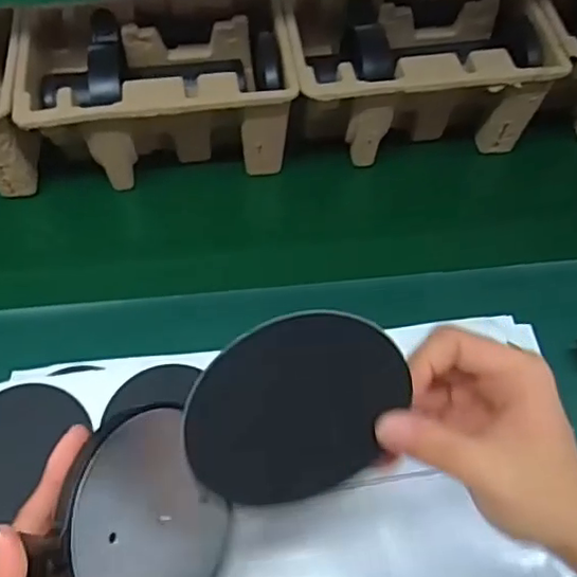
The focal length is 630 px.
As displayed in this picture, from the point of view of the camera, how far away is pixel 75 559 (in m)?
0.25

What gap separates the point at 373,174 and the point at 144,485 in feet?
1.33

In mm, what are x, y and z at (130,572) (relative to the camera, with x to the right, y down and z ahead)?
(-67, 120, 266)

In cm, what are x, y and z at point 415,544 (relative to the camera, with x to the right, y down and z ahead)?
(8.0, 16.2, 40.4)

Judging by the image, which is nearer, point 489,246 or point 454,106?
point 454,106

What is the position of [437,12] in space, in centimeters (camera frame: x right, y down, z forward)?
(13.9, -25.8, 58.5)

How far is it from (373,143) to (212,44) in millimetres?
171

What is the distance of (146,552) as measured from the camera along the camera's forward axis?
0.28m

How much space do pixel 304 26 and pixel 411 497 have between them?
16.75 inches

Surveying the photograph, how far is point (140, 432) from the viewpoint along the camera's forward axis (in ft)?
0.92

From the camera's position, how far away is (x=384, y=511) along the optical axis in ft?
1.34

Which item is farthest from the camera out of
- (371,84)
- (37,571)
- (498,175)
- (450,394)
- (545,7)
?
(498,175)

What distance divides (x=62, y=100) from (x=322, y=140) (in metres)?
0.24

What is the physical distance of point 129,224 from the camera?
604 mm

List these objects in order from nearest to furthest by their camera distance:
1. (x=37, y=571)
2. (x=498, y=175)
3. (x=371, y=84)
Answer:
1. (x=37, y=571)
2. (x=371, y=84)
3. (x=498, y=175)

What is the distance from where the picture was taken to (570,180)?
2.333 ft

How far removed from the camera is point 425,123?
60.5cm

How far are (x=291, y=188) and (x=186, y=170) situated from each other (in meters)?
0.10

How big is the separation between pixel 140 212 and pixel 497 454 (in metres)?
0.43

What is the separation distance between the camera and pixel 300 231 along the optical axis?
61.4cm

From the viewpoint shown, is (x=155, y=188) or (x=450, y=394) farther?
(x=155, y=188)

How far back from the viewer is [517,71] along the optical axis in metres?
0.52

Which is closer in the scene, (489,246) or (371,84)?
(371,84)
